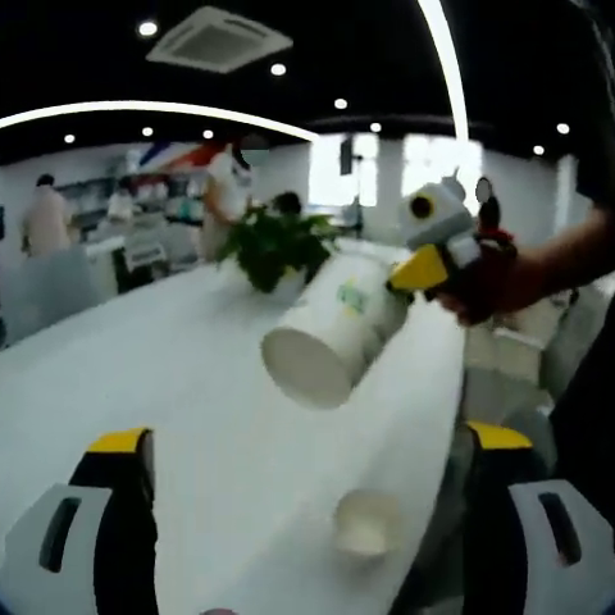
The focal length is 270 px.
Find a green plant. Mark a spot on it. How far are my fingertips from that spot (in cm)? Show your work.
Where the fingertips would meet: pixel (294, 419), depth: about 12.4 cm
Green plant: pixel (268, 244), depth: about 71.3 cm
Ahead = object depth - fingertip depth = 71.3 - 12.4 = 58.9 cm
Right of the fingertips: about -8.1 cm
Down from the fingertips: about -24.0 cm
Distance = sqrt(ahead^2 + right^2 + down^2) = sqrt(58.9^2 + (-8.1)^2 + (-24.0)^2) = 64.1 cm
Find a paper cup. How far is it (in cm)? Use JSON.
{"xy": [368, 519], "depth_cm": 19.2}
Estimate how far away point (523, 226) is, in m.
3.419
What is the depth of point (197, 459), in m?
0.347
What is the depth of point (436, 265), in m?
0.163
